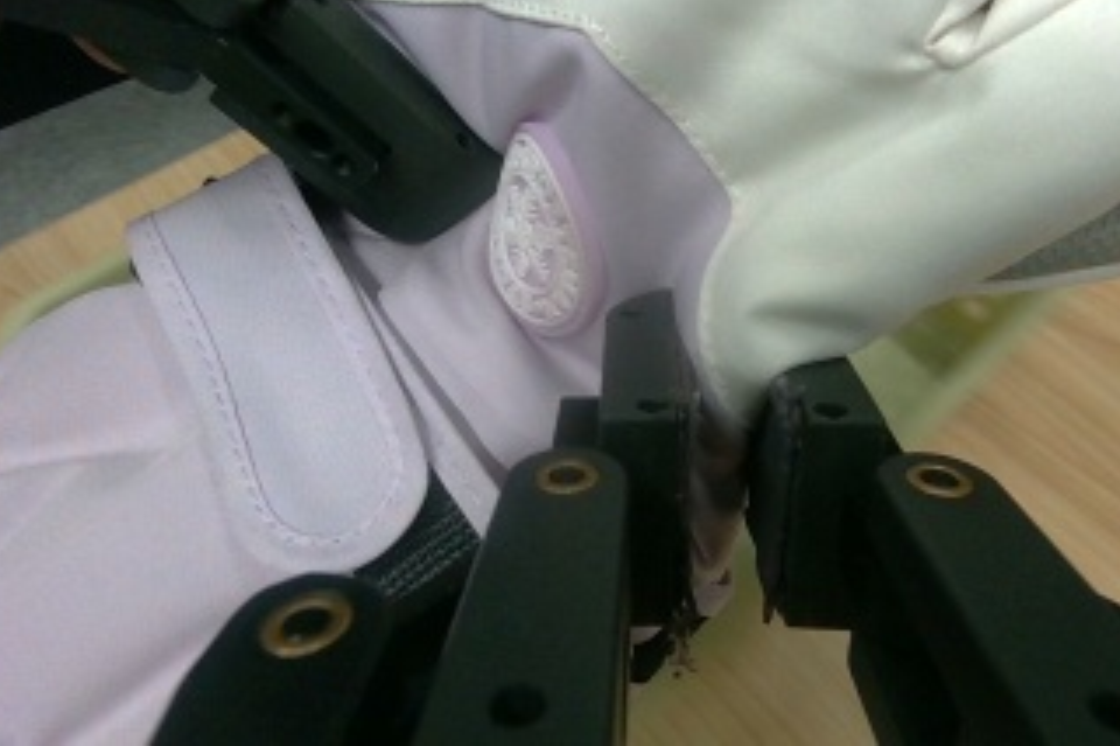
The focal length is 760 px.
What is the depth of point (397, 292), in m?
0.128
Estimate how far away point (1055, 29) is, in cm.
7.5
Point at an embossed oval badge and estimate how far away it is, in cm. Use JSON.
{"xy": [544, 253], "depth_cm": 10.5}
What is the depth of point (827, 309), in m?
0.091
